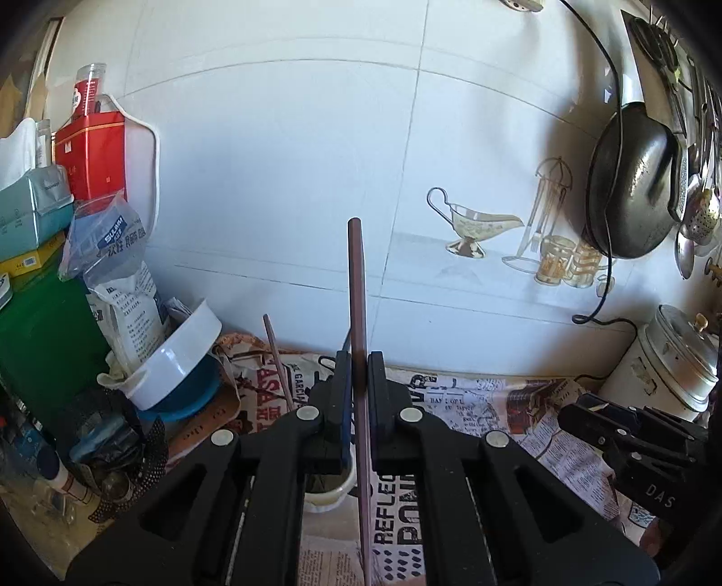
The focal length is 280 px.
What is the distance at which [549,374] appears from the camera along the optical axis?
441 millimetres

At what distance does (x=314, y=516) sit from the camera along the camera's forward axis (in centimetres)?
25.3

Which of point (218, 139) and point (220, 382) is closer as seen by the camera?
point (218, 139)

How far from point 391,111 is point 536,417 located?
0.550 m

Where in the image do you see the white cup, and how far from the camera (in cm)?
[325,496], 21.1 cm

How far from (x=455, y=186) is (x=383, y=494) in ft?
1.305

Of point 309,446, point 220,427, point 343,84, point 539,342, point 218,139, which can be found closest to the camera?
point 309,446

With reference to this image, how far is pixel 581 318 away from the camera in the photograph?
0.362 m

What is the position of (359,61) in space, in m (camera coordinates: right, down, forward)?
(-0.003, -0.250, 0.226)

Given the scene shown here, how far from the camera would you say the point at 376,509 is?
0.271 m

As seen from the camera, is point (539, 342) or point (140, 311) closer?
point (140, 311)

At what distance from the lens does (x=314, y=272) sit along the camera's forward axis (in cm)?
36.7

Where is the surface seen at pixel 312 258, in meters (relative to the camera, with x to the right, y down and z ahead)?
(-0.064, -0.042, 0.356)

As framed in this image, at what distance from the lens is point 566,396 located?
40.6 centimetres

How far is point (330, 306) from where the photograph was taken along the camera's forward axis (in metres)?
0.392

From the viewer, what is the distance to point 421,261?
0.347 m

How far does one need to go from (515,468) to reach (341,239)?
0.315 metres

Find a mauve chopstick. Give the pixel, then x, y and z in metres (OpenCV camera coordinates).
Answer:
(356,288), at (-0.003, -0.001, 0.137)
